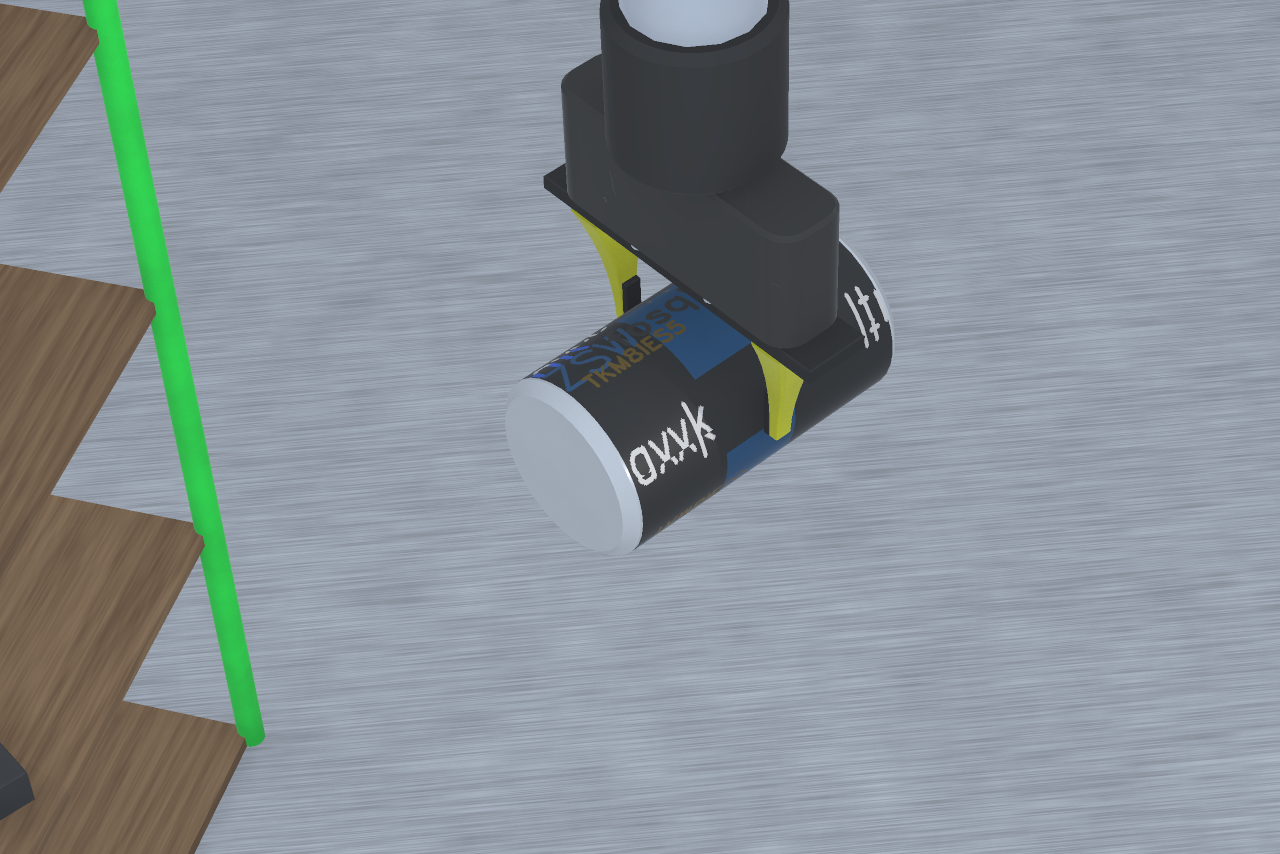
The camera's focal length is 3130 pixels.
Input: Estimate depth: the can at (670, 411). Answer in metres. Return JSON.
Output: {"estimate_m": 1.0}
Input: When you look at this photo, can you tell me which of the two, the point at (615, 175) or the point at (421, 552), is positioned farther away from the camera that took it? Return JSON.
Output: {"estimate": "point at (421, 552)"}
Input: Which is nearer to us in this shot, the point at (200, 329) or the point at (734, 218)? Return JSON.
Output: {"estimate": "point at (734, 218)"}
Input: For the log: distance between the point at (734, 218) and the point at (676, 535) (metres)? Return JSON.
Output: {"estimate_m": 1.2}
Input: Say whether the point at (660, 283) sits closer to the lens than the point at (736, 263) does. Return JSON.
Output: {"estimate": false}
